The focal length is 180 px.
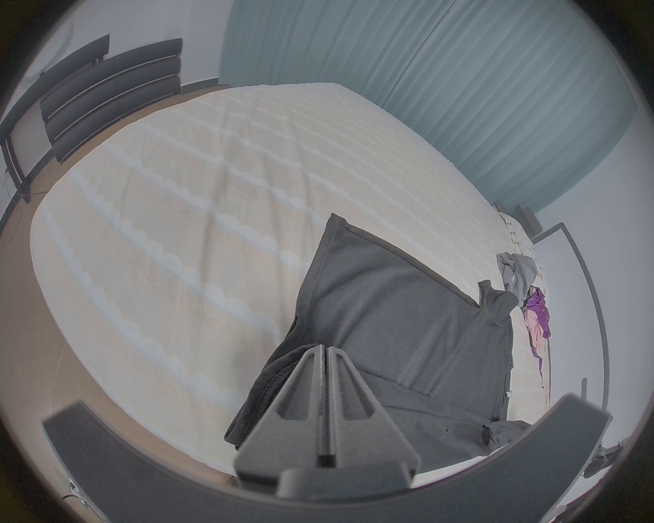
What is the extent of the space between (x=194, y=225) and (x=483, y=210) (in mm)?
1170

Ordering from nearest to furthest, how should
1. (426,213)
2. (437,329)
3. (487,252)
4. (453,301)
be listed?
(437,329), (453,301), (426,213), (487,252)

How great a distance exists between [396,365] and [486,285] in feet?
1.175

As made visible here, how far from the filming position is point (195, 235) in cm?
16.4

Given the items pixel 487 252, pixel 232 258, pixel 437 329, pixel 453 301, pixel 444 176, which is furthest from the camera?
pixel 444 176

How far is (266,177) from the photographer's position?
0.237 meters

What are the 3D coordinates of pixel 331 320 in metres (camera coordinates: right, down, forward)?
(0.005, 0.062, 0.182)

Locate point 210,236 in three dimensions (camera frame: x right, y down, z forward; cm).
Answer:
(-12.6, -2.8, 17.1)

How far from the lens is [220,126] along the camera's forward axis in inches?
9.96

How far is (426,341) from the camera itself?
22.0 cm

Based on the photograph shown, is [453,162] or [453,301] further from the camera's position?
[453,162]

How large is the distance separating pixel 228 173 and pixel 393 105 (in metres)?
1.457

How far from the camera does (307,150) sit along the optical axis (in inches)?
12.08

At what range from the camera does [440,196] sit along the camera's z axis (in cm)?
48.6

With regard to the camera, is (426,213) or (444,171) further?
(444,171)

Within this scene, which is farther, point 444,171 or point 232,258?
point 444,171

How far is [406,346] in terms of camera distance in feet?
0.671

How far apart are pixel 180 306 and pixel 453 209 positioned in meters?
0.690

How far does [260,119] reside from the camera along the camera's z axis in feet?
1.007

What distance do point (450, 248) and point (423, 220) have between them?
0.098 meters

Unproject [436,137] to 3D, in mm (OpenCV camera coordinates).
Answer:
(853, -965, 1052)

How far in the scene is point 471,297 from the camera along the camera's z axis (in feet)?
1.014

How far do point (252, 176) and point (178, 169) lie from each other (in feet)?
0.364
